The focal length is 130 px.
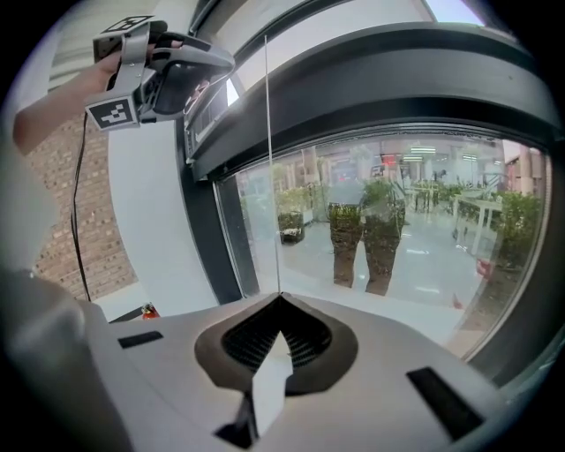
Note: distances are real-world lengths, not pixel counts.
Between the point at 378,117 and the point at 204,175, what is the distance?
1.392 feet

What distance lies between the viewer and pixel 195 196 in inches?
17.48

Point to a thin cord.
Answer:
[270, 159]

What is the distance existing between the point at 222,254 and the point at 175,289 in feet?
0.798

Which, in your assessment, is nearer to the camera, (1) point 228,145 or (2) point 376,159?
(2) point 376,159

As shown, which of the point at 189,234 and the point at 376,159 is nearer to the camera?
the point at 376,159

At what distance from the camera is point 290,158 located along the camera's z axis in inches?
11.28

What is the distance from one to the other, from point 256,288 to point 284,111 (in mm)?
607

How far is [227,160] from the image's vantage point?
0.858ft

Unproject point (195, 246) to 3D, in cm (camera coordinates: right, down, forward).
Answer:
(-34.3, 7.9, 47.7)

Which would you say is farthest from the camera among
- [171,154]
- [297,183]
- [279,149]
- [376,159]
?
[171,154]

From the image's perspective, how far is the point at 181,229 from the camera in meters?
0.441

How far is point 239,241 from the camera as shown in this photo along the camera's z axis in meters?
0.532

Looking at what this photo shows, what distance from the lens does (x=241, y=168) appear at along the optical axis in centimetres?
34.4

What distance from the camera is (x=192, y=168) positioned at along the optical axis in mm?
411

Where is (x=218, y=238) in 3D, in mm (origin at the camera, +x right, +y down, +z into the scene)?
(-264, 50, 528)

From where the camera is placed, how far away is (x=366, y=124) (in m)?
0.136

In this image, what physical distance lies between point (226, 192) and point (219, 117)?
0.987 ft
